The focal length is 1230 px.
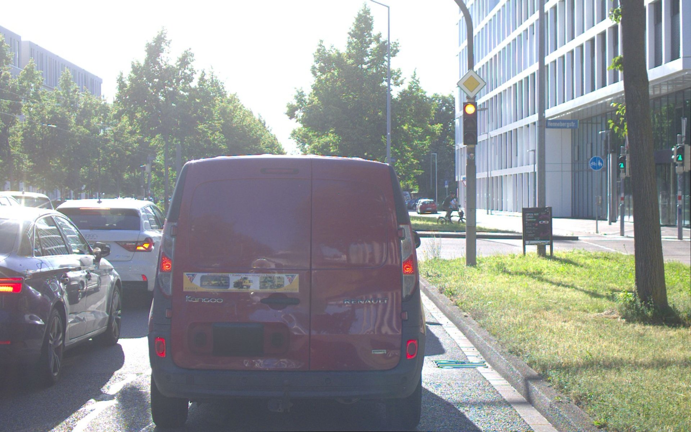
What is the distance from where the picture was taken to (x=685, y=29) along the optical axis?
51.8 meters

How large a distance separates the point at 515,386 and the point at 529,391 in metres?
0.66

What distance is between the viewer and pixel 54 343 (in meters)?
9.41

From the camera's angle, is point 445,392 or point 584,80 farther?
point 584,80

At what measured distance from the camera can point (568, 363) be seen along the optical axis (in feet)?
33.8

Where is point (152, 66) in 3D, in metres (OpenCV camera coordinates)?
(-10.64, -8.08, 68.96)

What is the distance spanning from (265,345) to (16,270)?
2569 millimetres

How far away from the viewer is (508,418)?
868 cm

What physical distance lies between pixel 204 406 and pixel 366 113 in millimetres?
59130

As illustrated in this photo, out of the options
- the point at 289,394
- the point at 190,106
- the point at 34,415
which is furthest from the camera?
the point at 190,106

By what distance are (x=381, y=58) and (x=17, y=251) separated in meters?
59.7

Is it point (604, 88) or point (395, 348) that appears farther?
point (604, 88)

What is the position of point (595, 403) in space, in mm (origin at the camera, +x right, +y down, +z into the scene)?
(1727, 1299, 8433)

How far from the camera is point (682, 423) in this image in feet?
25.1

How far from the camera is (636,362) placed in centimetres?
1027

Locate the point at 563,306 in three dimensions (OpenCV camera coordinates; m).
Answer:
(2.74, 1.17, 15.34)

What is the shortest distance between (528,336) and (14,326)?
17.2 feet

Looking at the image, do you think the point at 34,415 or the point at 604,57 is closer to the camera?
the point at 34,415

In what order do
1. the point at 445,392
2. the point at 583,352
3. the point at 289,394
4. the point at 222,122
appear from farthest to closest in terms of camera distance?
1. the point at 222,122
2. the point at 583,352
3. the point at 445,392
4. the point at 289,394

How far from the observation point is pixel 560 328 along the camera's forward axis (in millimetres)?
12503

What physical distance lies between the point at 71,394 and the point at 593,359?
13.9ft

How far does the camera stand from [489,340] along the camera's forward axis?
12.4 metres

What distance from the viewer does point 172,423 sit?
7754 millimetres
